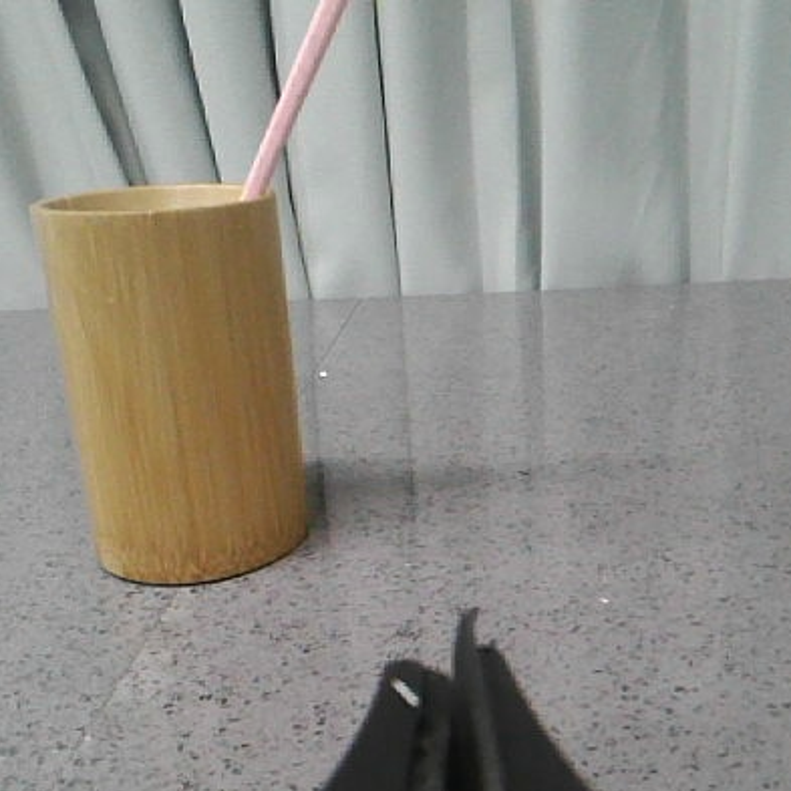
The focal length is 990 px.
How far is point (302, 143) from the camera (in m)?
0.736
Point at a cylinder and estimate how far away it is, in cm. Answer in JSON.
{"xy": [178, 379], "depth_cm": 32.7}
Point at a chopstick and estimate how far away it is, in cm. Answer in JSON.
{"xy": [296, 99], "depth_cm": 32.9}
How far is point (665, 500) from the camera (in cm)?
39.6
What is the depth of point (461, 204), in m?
0.750
